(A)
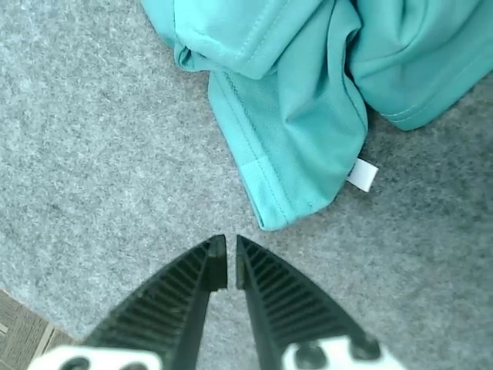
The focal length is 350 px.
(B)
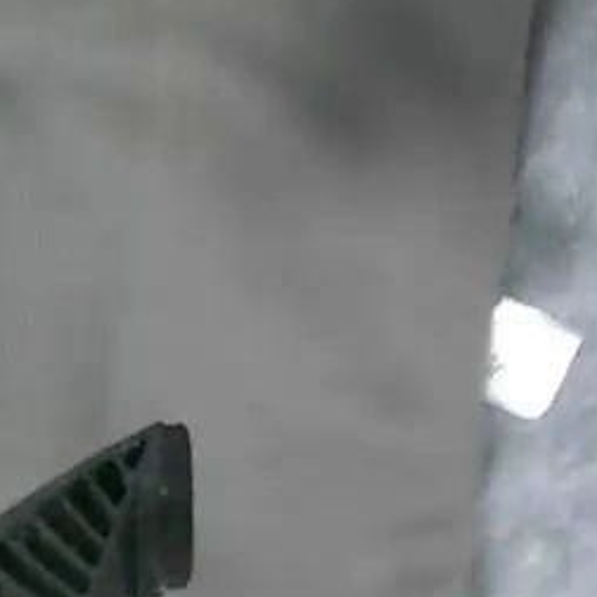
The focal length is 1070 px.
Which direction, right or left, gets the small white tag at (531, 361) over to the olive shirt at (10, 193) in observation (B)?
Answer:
left
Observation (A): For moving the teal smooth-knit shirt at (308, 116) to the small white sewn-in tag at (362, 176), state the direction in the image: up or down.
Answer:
down
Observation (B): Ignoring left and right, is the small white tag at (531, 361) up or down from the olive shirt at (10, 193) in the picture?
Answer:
down
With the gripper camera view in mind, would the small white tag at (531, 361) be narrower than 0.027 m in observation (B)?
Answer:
yes
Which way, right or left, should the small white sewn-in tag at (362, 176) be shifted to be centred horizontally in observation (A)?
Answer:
left
